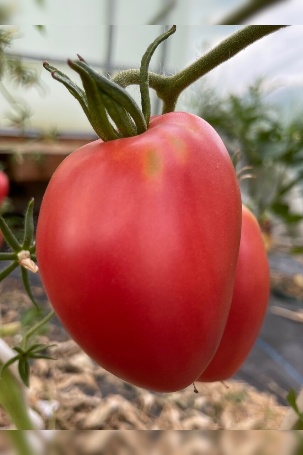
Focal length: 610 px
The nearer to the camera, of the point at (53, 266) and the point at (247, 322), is the point at (53, 266).
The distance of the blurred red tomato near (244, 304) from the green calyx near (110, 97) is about 11 centimetres.
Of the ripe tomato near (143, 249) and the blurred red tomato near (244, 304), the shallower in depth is the ripe tomato.
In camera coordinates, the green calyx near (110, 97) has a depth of 20 centimetres.
